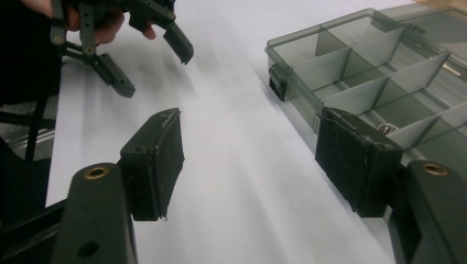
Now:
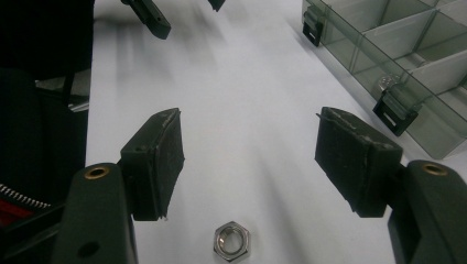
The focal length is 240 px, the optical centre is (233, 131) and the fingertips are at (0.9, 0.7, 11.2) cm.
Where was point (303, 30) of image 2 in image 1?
[269, 83]
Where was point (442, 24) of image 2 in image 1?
[392, 89]
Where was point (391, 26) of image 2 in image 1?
[350, 92]
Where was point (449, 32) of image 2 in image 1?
[400, 97]
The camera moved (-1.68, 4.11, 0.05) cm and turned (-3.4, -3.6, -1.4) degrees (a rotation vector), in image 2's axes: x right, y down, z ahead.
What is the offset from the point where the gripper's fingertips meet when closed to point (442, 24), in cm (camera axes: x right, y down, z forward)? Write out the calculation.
In image 1: (392, 89)
Lens distortion: small
Corrected for the turn = (392, 89) rotated by (3.4, 3.6, 1.4) degrees = (418, 76)
Parallax in y = 76 - 24 = 52 px
Pixels from centre = 76 - 131 = -55 px
Depth = (focal length × move down - pixels from centre × move ahead) / parallax = (240 × 4.11 - (-55) × 0.05) / 52 = (986.4 - (-2.75)) / 52 = 989.15 / 52 = 19.0 cm
Right of the camera ≈ 16.7 cm
Down from the camera ≈ -8.6 cm
From the fingertips = (right, down, depth) - fingertips = (16.7, -8.6, 19.0) - (0.9, 0.7, 11.2) = (15.8, -9.3, 7.8) cm
If I closed now, would that point be between the fingertips? no
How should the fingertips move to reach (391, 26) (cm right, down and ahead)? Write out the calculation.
In image 1: (350, 92)
Lens distortion: small
Corrected for the turn = (350, 92) rotated by (3.4, 3.6, 1.4) degrees = (372, 79)
Parallax in y = 79 - 26 = 53 px
Pixels from centre = 79 - 131 = -52 px
Depth = (focal length × move down - pixels from centre × move ahead) / parallax = (240 × 4.11 - (-52) × 0.05) / 53 = (986.4 - (-2.6)) / 53 = 989 / 53 = 18.7 cm
Right of the camera ≈ 12.5 cm
Down from the camera ≈ -8.3 cm
From the fingertips = (right, down, depth) - fingertips = (12.5, -8.3, 18.7) - (0.9, 0.7, 11.2) = (11.6, -9.0, 7.5) cm
If I closed now, would that point be between the fingertips? no
